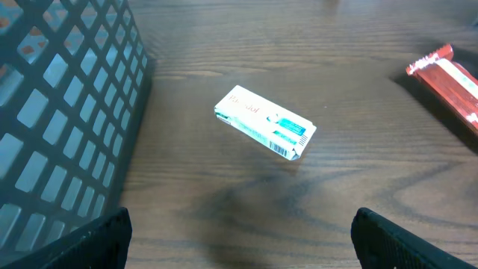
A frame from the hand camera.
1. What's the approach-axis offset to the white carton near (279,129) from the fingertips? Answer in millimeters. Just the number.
203
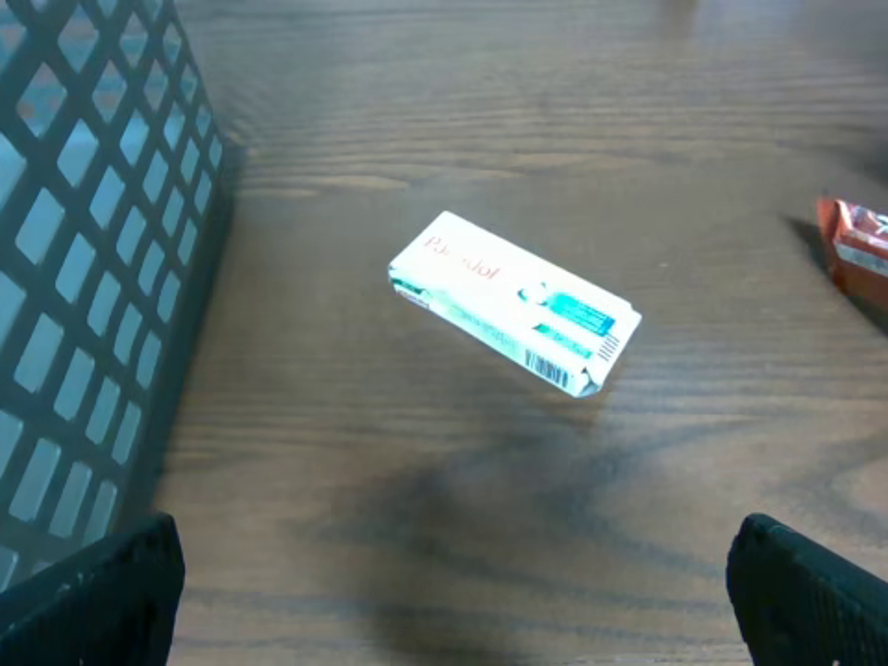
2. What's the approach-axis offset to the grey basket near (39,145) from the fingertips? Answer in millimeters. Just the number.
137
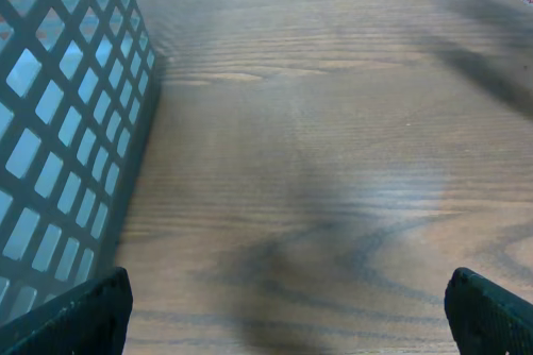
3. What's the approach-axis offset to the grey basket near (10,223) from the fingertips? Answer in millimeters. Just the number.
71
